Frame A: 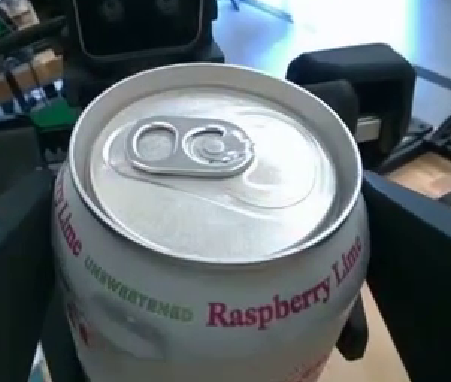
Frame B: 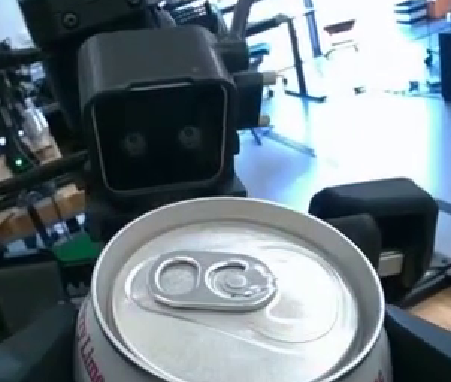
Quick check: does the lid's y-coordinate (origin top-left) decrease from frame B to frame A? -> Yes
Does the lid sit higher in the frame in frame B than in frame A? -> No
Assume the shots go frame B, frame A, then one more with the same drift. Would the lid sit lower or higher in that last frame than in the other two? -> Higher
